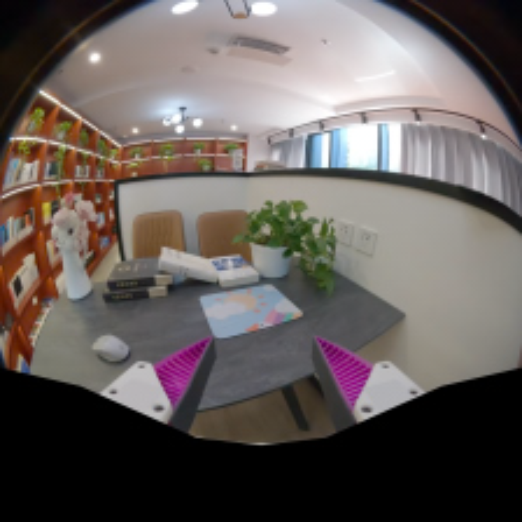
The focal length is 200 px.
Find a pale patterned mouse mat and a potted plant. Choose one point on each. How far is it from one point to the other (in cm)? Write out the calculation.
Pale patterned mouse mat: at (250, 308), depth ≈ 57.2 cm
Potted plant: at (285, 231), depth ≈ 62.2 cm
Offset across the image ≈ 24.9 cm
Depth offset = 62.2 - 57.2 = 5.0 cm
Straight-line distance = sqrt(offset across the image^2 + depth offset^2) = sqrt(24.9^2 + 5.0^2) = 25.4 cm
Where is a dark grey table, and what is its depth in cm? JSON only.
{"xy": [280, 327], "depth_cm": 50.1}
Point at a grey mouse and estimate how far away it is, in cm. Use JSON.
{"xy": [110, 348], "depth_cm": 31.8}
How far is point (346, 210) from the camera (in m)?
0.75
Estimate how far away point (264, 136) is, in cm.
422.2
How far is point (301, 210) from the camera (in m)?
0.64
